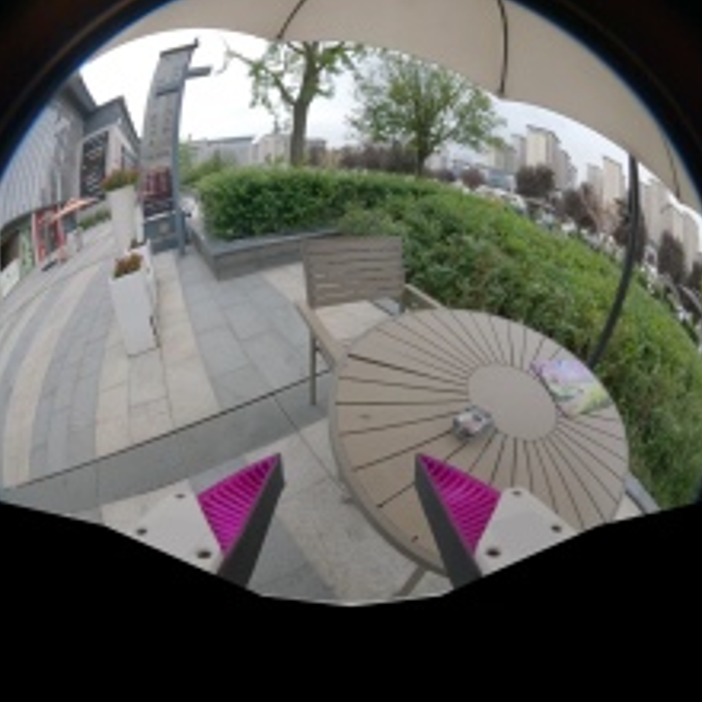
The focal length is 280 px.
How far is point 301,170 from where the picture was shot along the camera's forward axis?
307.5cm

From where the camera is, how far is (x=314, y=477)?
4.267 ft

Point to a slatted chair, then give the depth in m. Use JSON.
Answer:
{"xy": [352, 279], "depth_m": 1.250}

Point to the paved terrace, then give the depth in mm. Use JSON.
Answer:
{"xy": [186, 397], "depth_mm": 1565}

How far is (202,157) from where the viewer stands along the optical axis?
378.6cm

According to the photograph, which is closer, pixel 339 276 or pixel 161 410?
pixel 339 276

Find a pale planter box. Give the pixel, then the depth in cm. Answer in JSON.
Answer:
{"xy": [135, 304], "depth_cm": 164.6}

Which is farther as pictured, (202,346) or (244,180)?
(244,180)

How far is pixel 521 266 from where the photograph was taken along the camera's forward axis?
1982 millimetres

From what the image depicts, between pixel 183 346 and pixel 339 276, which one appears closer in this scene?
pixel 339 276

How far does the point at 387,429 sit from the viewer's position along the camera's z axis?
0.498 metres

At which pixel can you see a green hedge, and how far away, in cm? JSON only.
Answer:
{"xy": [473, 215], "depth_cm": 277.6}

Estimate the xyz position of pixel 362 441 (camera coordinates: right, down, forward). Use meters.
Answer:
(0.020, 0.159, 0.472)

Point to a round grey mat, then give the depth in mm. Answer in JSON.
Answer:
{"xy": [505, 397], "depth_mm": 576}

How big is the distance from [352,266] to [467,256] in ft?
4.986

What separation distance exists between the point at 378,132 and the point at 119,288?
6.014 metres

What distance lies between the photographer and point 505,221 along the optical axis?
8.700 feet

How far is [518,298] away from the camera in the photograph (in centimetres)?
193.5

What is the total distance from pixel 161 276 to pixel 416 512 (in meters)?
4.207

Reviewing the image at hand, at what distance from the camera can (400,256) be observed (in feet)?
4.319

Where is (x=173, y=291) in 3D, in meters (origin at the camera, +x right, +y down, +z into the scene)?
(-2.096, -0.704, 2.772)

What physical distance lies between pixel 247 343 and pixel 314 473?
47.21 inches

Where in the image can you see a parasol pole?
(623,272)
